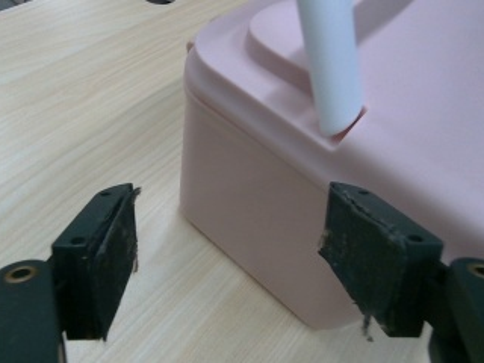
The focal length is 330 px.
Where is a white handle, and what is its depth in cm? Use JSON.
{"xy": [333, 68], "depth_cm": 10.5}
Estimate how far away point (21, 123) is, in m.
0.292
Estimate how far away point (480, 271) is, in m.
0.065
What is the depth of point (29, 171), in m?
0.263
